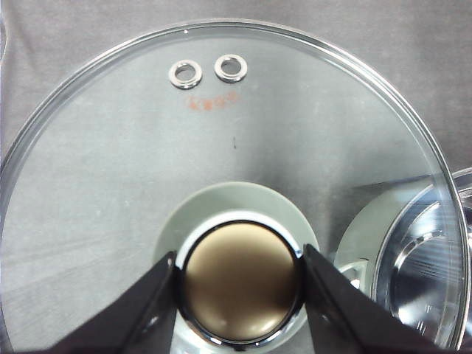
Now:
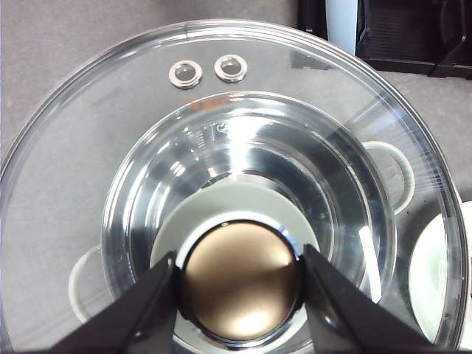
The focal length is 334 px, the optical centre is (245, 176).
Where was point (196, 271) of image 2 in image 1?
moved
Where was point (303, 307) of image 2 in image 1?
moved
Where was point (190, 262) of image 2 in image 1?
moved
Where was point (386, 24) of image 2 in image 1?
out of view
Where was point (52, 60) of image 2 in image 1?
[304, 64]
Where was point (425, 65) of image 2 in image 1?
out of view
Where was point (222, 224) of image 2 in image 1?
moved
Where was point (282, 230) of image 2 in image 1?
moved
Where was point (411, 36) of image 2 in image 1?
out of view
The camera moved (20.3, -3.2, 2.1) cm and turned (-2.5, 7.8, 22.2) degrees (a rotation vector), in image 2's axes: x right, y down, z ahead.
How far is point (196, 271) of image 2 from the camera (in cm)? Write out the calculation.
Match in image 1: it moved, so can't triangulate
Estimated depth ≈ 11.0 cm
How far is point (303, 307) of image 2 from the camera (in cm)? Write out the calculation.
Match in image 1: it moved, so can't triangulate
Estimated depth ≈ 11.8 cm
